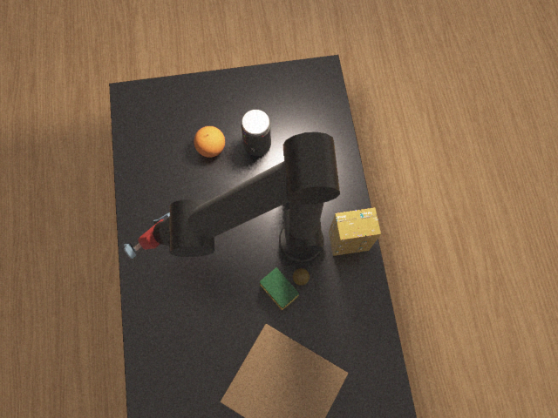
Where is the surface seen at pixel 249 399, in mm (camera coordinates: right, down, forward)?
(-66, 430, 1152)

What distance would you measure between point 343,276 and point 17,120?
63.83 inches

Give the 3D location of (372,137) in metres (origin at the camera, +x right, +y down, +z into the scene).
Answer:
(0.394, -0.303, 2.147)

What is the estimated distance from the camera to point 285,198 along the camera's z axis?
34.51 inches

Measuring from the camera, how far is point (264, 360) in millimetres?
1179

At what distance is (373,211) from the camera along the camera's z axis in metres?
1.199

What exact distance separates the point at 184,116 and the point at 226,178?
0.227m

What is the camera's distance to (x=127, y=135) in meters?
1.439

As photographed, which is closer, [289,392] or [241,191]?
[241,191]

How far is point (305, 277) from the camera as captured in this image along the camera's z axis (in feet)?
4.195

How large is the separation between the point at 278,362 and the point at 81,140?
1.418 meters

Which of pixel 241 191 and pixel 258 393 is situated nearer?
pixel 241 191

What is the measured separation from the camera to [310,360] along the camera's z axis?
1179mm

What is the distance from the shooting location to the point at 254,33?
2.302 metres

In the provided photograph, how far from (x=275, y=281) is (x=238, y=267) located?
0.112m

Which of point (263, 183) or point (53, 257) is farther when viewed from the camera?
point (53, 257)

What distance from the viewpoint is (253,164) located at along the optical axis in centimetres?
141.5
